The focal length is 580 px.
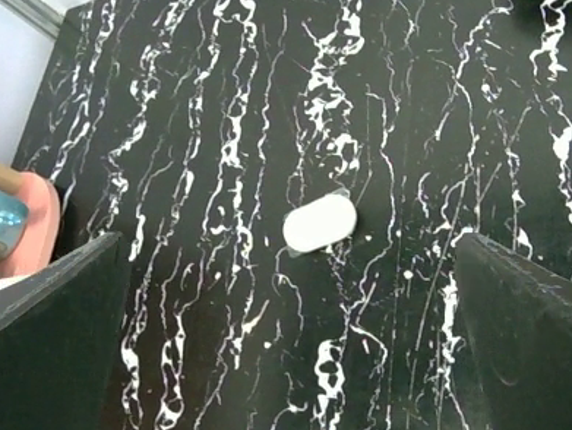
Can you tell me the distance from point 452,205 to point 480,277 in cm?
34.2

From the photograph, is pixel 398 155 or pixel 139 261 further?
pixel 139 261

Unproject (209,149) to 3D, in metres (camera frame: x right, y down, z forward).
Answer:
(-0.083, -0.071, 0.622)

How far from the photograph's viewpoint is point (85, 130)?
0.755 meters

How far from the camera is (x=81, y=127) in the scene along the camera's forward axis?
76.4 centimetres

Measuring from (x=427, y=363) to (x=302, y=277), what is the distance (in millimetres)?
133

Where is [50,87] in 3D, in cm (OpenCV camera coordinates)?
(-35.1, -19.1, 84.4)

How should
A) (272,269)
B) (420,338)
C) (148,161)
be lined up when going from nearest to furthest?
1. (420,338)
2. (272,269)
3. (148,161)

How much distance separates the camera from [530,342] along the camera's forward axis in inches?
4.06

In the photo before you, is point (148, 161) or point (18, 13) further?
point (18, 13)

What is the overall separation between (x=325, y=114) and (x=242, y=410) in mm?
280

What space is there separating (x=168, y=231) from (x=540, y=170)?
0.367 metres

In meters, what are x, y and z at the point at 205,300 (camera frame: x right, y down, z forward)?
(-0.076, 0.080, 0.551)

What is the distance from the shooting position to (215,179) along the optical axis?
602 millimetres

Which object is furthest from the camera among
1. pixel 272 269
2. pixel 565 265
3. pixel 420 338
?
pixel 272 269

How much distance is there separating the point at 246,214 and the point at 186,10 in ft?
1.098

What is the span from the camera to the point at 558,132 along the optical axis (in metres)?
0.435

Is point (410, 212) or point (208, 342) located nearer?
point (410, 212)

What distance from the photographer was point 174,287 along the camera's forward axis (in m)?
0.577

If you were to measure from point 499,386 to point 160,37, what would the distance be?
2.357 feet

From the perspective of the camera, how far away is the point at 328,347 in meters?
0.471

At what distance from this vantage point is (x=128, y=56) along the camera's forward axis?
30.40 inches

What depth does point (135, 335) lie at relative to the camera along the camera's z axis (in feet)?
1.903
